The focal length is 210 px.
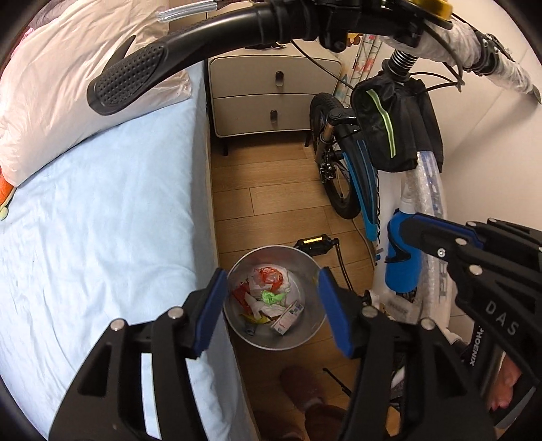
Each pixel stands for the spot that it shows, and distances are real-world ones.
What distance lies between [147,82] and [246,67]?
0.580m

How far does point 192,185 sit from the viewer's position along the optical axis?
28.4 centimetres

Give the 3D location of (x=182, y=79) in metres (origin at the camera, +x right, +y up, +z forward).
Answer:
(-0.183, 0.284, 0.320)

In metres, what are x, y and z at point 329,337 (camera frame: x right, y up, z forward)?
(0.201, -0.411, 0.633)

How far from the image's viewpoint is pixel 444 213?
0.660 ft

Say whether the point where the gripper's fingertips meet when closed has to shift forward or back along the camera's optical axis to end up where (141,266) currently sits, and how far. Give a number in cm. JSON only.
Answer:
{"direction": "forward", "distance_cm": 7.1}

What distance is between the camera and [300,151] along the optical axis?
0.946 metres

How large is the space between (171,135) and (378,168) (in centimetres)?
33.0

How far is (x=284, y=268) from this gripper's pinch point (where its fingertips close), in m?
0.558

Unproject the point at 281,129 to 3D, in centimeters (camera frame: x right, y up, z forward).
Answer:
(3.7, 37.3, 79.4)

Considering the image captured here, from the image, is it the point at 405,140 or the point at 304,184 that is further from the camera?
the point at 304,184

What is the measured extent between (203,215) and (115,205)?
6.02 inches

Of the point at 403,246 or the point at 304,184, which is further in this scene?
the point at 304,184

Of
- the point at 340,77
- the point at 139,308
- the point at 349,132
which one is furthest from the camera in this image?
the point at 340,77

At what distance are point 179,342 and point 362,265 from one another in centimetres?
80.8

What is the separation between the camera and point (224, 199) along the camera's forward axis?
2.621 ft

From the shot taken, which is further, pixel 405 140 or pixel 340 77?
pixel 340 77

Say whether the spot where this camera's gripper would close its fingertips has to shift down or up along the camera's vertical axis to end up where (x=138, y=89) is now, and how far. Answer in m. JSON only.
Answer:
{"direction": "up", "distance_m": 0.106}

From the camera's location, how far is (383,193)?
327 mm

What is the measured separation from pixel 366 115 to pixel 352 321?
27.8cm

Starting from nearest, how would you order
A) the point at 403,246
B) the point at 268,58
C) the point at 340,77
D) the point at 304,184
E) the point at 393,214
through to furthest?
the point at 403,246 → the point at 393,214 → the point at 268,58 → the point at 340,77 → the point at 304,184

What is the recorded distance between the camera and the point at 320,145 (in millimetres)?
513

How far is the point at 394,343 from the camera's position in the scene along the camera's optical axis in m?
0.061

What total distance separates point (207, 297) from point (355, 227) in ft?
2.692

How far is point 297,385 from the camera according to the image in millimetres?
512

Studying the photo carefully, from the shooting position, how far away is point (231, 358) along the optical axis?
0.278 metres

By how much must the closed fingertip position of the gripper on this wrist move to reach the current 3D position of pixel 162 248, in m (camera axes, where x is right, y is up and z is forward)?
(-0.129, 0.002, 0.087)
